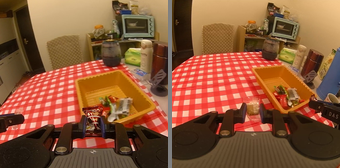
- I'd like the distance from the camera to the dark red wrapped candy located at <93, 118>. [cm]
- 13 cm
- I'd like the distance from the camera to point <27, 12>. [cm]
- 235 cm
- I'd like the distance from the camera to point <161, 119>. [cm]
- 28 cm
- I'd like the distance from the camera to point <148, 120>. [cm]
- 29 cm
